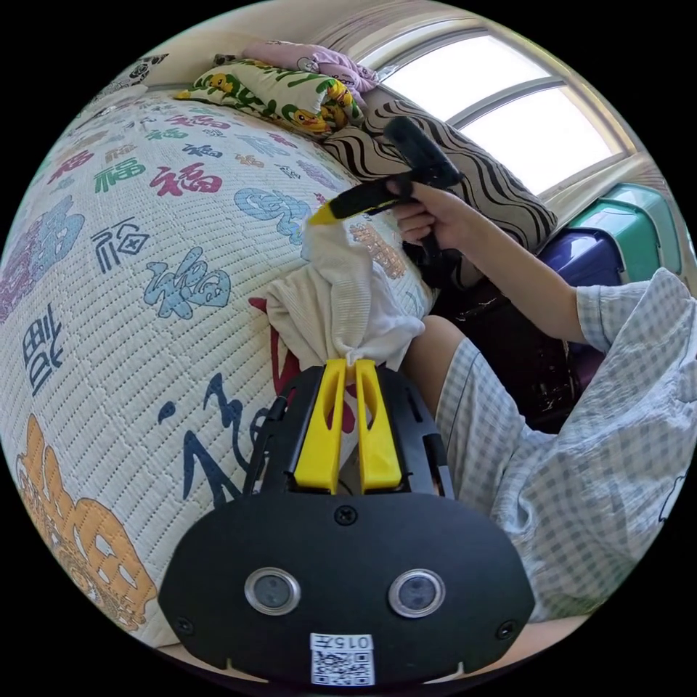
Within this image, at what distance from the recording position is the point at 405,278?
42.5cm

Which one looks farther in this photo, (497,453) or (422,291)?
(422,291)

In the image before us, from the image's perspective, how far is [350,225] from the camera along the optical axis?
362 millimetres

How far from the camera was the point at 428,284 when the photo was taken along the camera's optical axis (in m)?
0.543

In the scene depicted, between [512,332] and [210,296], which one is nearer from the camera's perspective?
[210,296]

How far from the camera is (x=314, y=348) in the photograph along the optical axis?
0.573ft

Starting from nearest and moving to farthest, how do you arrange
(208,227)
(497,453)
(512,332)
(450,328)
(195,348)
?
(195,348)
(208,227)
(497,453)
(450,328)
(512,332)

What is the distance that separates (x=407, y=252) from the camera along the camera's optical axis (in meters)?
0.517

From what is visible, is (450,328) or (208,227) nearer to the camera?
(208,227)

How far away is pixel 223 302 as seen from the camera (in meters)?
0.151

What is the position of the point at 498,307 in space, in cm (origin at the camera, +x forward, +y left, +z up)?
(49.4, -43.1, 14.0)

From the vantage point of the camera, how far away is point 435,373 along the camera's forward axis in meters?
0.333

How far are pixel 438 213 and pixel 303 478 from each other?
0.850ft

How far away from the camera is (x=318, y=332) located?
0.174 m

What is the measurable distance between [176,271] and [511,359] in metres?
0.678

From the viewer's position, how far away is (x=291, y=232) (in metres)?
0.240

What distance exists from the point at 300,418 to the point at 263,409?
0.267ft

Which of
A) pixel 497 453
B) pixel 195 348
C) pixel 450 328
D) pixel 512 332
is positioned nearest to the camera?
pixel 195 348

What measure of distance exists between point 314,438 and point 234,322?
0.129 metres

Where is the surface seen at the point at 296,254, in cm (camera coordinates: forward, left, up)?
(23.1, 6.7, 12.5)

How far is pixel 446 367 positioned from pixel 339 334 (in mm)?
236

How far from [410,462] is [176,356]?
15.8 cm

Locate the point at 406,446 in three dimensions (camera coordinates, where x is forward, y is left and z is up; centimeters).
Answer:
(7.0, -2.1, -3.4)
